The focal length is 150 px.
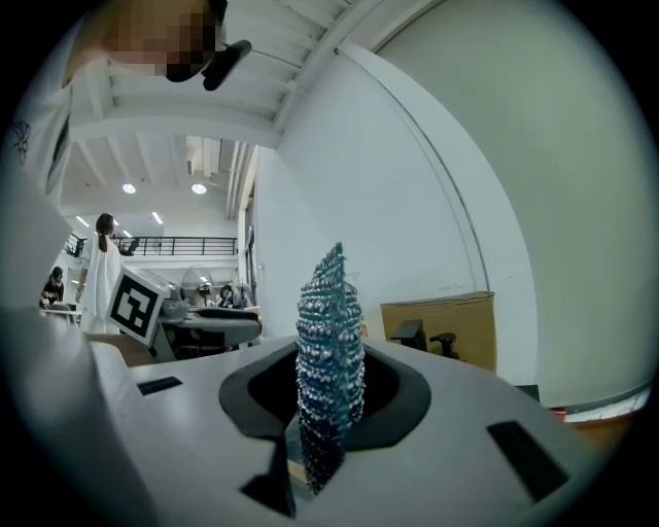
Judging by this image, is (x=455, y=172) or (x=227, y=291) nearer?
(x=455, y=172)

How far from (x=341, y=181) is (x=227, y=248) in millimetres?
6116

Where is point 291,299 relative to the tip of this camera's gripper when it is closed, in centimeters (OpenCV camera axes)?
(-25.6, 21.4, 95.3)

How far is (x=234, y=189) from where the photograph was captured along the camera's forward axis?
14.719 ft

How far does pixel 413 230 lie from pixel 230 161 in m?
5.176

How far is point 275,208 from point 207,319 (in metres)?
1.387

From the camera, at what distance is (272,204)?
1473mm

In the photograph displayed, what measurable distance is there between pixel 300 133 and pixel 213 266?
5765 millimetres

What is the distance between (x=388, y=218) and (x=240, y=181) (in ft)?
17.815

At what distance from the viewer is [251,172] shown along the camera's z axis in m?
3.785

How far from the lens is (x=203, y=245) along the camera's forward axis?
481.4 cm

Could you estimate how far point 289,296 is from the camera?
1088mm

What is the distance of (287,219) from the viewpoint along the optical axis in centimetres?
112.1

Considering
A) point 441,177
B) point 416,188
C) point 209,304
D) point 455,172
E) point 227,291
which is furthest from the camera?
point 209,304

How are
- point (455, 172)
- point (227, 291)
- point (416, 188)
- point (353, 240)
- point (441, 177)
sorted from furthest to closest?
point (227, 291), point (353, 240), point (416, 188), point (441, 177), point (455, 172)

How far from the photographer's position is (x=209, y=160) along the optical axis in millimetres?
3289

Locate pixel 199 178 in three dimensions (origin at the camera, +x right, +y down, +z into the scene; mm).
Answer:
(-4084, -2598, 3688)

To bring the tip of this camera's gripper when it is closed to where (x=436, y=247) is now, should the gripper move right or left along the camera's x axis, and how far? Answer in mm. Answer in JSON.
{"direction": "right", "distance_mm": 271}

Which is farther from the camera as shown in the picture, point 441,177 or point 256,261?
point 256,261

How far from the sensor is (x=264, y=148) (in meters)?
2.004

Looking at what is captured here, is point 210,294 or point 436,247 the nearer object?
point 436,247

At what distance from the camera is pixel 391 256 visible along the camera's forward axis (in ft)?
1.459

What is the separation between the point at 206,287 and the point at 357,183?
2461mm

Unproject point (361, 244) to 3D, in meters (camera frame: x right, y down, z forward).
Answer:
(0.115, -0.059, 0.541)

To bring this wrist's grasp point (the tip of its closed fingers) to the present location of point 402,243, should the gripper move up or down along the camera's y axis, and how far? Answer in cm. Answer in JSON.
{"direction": "up", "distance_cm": 10.4}

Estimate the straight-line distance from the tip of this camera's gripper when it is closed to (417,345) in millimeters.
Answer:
251

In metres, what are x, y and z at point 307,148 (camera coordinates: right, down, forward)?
(-0.145, -0.742, 0.889)
